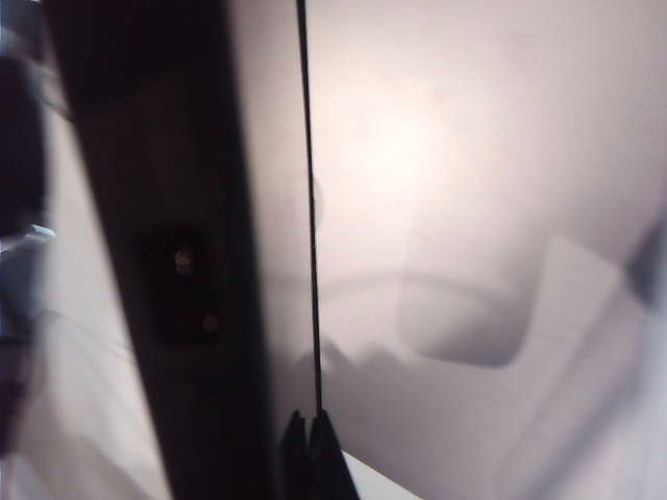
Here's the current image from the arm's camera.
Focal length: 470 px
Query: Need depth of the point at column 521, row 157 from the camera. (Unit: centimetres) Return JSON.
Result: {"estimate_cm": 16.7}
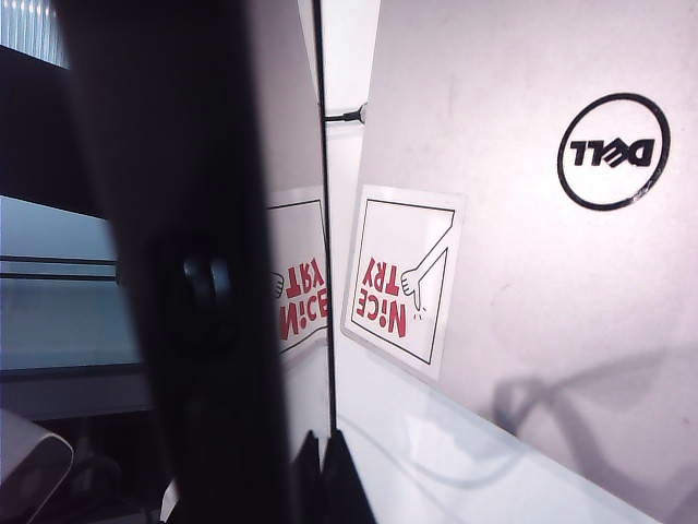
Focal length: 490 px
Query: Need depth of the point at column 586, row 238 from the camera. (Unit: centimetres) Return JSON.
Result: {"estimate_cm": 17.8}
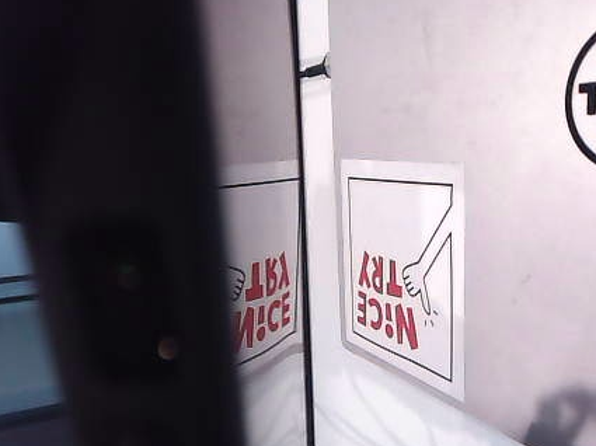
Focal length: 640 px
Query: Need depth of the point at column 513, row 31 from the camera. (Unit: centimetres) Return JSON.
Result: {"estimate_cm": 19.8}
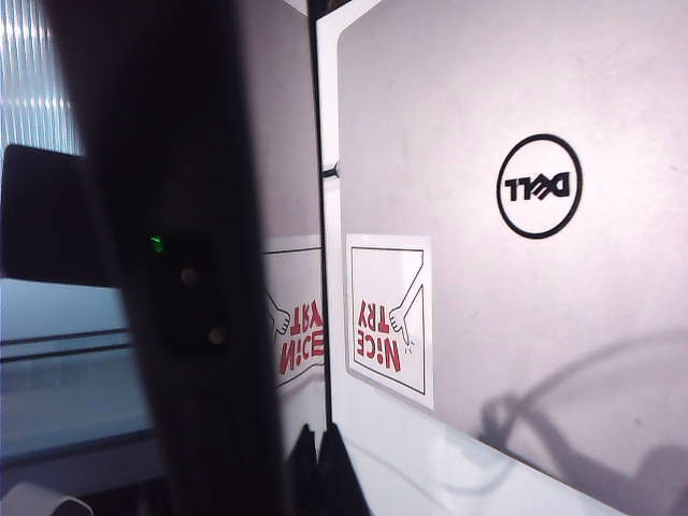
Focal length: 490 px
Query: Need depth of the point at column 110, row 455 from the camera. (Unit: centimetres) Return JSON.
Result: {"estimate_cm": 281.5}
